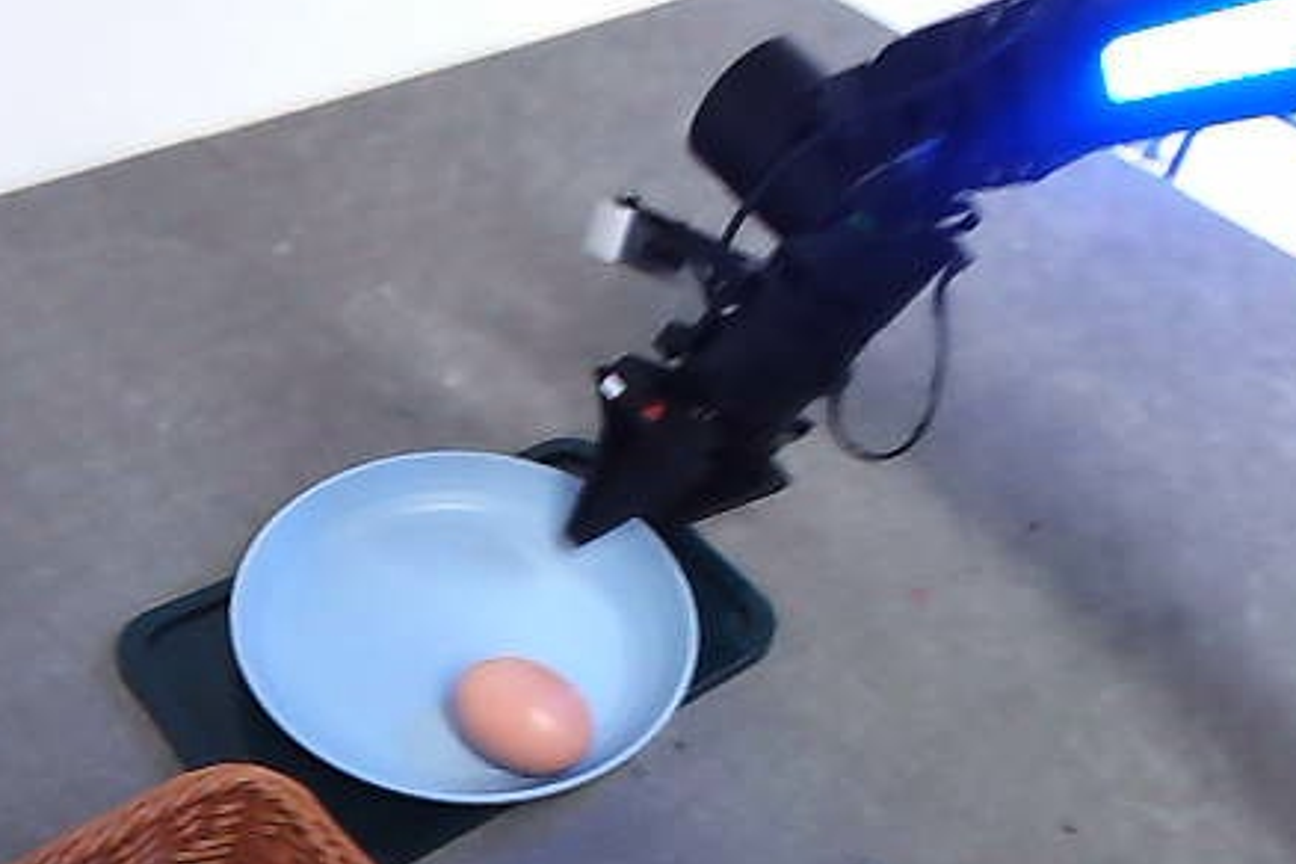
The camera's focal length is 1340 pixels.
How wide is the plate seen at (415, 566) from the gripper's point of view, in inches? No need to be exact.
8 in
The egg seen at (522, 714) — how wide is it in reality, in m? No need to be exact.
0.06 m
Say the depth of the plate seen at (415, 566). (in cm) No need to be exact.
65 cm
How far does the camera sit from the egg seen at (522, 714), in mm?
552 mm
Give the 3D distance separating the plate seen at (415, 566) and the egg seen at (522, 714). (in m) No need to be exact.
0.12 m
